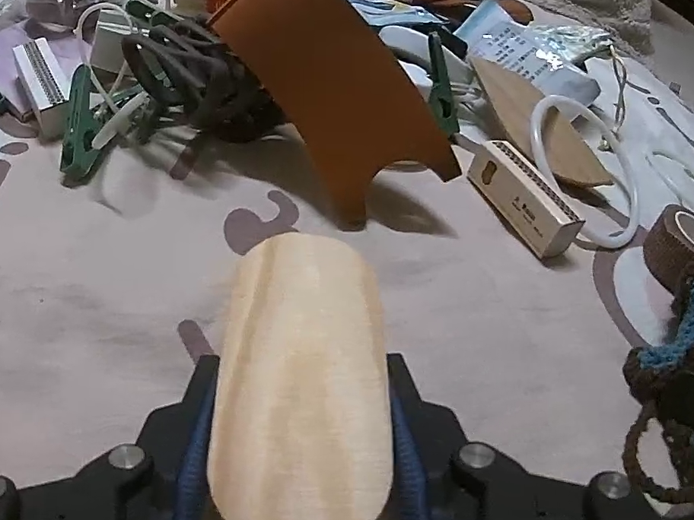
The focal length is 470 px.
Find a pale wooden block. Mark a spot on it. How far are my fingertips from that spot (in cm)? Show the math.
Where the fingertips would meet: at (295, 371), depth ≈ 13.1 cm
Pale wooden block: at (299, 447), depth ≈ 8.9 cm
Forward = object depth - fingertip depth = 8.9 - 13.1 = -4.2 cm
Right of the fingertips ≈ 0.1 cm
Down from the fingertips ≈ 0.5 cm
Straight-line distance = √(forward² + right² + down²) = √((-4.2)² + 0.1² + 0.5²) = 4.2 cm
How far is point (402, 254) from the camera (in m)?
0.162
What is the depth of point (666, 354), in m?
0.128
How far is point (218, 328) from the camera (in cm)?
13.5
